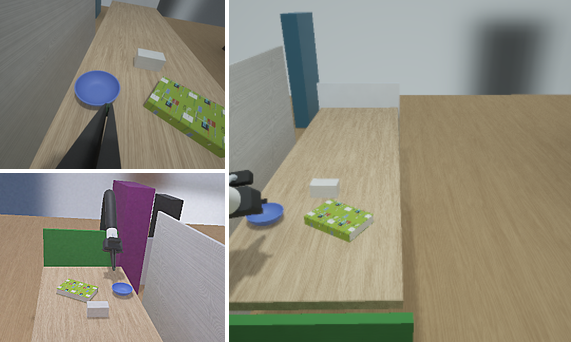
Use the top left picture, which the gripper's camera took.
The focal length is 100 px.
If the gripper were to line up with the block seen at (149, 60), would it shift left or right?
right
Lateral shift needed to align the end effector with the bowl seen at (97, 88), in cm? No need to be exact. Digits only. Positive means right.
-4
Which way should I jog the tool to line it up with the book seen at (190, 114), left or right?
right
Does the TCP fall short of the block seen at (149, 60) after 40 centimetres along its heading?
no
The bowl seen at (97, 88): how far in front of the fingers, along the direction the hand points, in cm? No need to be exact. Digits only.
13
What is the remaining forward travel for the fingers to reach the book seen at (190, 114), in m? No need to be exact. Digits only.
0.08
